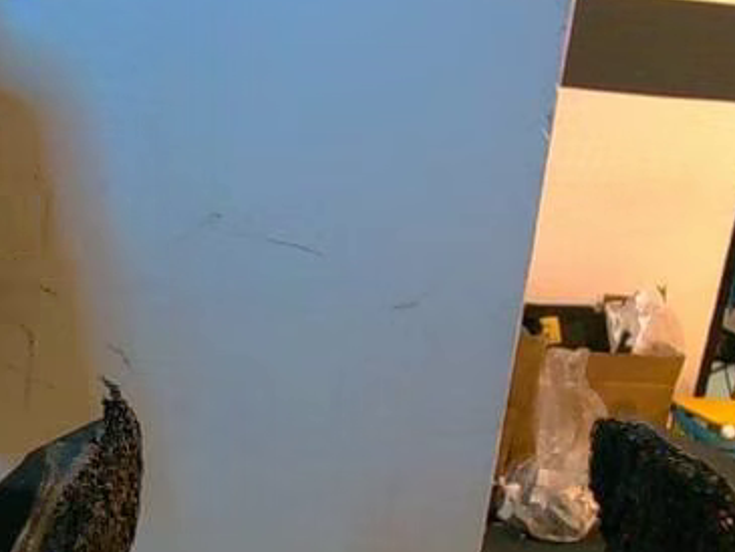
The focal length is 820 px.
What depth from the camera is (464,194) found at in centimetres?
24.1

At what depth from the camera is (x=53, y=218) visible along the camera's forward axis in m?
0.218

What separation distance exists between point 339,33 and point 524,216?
0.243 feet

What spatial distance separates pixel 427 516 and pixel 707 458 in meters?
0.177

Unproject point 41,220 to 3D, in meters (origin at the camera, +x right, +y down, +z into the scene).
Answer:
(-0.088, -0.015, 0.217)

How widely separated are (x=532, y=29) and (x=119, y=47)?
111 mm

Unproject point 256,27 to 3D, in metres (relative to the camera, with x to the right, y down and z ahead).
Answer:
(-0.029, -0.064, 0.220)

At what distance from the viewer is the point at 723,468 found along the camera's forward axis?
9.2cm

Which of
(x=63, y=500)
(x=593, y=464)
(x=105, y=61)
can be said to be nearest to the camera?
(x=63, y=500)

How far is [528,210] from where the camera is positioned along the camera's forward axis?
246 millimetres

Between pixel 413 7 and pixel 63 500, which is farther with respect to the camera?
pixel 413 7

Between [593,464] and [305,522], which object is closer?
[593,464]

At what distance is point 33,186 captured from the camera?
0.215 m

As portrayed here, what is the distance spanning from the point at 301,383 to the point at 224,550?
0.060 m

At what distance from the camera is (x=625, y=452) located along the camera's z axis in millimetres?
105

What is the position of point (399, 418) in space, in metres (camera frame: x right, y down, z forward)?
(0.010, 0.044, 0.252)

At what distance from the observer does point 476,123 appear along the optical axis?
0.237m

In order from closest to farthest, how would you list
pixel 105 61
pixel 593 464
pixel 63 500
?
pixel 63 500, pixel 593 464, pixel 105 61

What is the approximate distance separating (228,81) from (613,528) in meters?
0.157

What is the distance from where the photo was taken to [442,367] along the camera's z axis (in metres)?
0.251

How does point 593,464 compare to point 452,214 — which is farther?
point 452,214

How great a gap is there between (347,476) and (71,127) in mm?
130

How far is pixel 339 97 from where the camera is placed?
0.228 m
